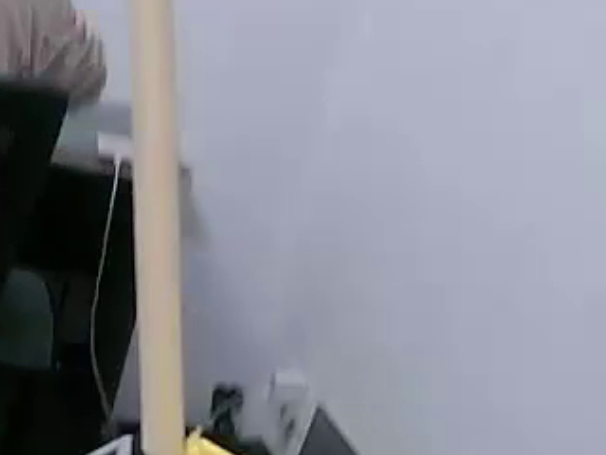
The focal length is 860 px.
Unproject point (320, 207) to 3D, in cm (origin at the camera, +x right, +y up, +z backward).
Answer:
(3.3, 3.7, -165.0)

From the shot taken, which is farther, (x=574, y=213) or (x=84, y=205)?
(x=84, y=205)

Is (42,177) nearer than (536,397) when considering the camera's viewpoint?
Yes

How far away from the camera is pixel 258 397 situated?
185.0 centimetres

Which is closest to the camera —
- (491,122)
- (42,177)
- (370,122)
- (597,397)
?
(42,177)

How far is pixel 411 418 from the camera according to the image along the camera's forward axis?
4.272ft

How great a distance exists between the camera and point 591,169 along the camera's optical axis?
3.402 ft

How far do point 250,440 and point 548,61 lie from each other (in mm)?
1077

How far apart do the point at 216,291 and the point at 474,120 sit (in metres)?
0.768

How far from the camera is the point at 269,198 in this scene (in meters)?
1.761

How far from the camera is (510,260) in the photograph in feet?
3.748

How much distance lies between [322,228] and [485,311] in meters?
0.511

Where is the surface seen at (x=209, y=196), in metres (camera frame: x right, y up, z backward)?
(-0.190, 0.064, -1.753)

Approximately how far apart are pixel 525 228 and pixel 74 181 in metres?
0.893

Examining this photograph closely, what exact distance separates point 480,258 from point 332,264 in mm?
423

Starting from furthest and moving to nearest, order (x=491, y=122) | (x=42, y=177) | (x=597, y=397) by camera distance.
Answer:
(x=491, y=122)
(x=597, y=397)
(x=42, y=177)

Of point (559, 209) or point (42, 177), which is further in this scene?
point (559, 209)

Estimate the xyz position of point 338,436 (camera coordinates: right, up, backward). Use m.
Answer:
(0.062, -0.366, -1.499)

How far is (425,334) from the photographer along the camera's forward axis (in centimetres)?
129.4

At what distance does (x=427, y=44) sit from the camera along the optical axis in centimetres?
138.3

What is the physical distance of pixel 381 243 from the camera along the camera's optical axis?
1435mm

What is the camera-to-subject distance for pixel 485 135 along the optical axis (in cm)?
122.0

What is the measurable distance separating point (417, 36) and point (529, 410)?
2.043ft
